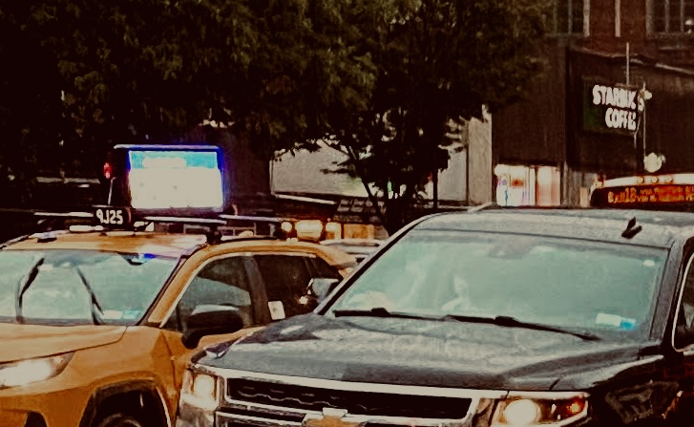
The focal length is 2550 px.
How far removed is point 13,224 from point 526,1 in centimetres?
1402

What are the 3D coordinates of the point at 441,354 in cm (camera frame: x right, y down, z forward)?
(41, 61, 1105)

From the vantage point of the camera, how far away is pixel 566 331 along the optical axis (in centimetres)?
1165

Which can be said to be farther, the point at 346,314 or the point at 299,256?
the point at 299,256

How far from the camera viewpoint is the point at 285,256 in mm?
16352

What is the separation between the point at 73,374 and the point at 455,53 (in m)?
35.0

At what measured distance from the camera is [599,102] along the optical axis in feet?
213

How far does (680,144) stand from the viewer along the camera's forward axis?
237 ft

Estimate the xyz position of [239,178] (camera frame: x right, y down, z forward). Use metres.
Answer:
(-2.00, -0.66, 47.61)

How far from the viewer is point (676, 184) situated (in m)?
41.4

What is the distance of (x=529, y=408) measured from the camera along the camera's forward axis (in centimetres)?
1068

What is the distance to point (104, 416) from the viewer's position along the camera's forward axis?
555 inches

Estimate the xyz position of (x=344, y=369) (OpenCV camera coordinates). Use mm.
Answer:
(-11, 659, 10881)

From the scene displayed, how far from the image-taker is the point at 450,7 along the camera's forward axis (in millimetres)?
48531

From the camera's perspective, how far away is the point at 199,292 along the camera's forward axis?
50.2 ft

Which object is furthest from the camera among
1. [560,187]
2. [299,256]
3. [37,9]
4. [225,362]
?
[560,187]

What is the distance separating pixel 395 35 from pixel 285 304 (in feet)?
102

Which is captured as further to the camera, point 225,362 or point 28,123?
point 28,123

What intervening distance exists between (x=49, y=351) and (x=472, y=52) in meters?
35.1

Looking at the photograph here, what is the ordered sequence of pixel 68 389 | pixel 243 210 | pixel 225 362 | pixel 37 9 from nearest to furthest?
pixel 225 362 → pixel 68 389 → pixel 37 9 → pixel 243 210

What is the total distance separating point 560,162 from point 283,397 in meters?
53.8

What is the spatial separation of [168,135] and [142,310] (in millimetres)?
18157

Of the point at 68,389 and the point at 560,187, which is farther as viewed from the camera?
the point at 560,187
